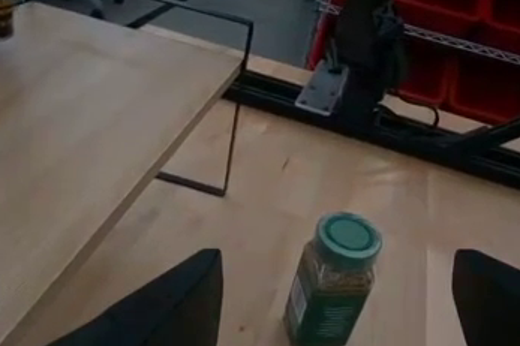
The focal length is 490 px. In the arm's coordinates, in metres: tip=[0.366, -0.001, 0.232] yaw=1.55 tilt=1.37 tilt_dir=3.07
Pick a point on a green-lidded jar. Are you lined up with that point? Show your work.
Green-lidded jar: at (333, 282)
Spot straight below the gripper: below the picture
Offset right in the picture ≈ 0.049 m
Offset up in the picture ≈ 0.156 m
Picture right, in the arm's axes = (cos(yaw), sin(yaw)) = (cos(1.55), sin(1.55)) = (0.021, 1.000)
Picture up, in the arm's axes = (-sin(yaw), cos(yaw)) = (-1.000, 0.021)
Move = offset right * picture right + offset up * picture up = 0.049 * (0.021, 1.000) + 0.156 * (-1.000, 0.021) = (-0.155, 0.052) m
Target = tip + move = (0.366, -0.001) + (-0.155, 0.052) = (0.211, 0.051) m
Distance to move = sqrt((-0.155)^2 + 0.052^2) = 0.163 m
Lined up (within 0.02 m)? 0.163 >= 0.02, so no
